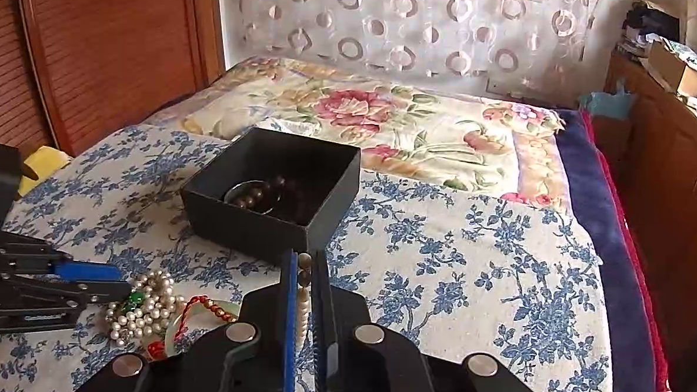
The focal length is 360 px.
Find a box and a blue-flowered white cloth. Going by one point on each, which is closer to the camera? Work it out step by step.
Box: pixel (323, 169), depth: about 37.8 cm
Blue-flowered white cloth: pixel (464, 273), depth: about 28.8 cm
Compare the depths: 28.8 < 37.8
Closer: blue-flowered white cloth
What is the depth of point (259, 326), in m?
0.082
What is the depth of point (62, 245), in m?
0.326
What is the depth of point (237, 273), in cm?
30.2
